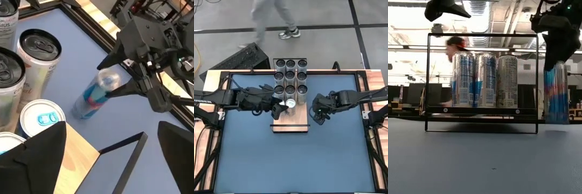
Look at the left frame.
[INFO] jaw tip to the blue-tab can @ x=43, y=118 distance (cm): 11.8
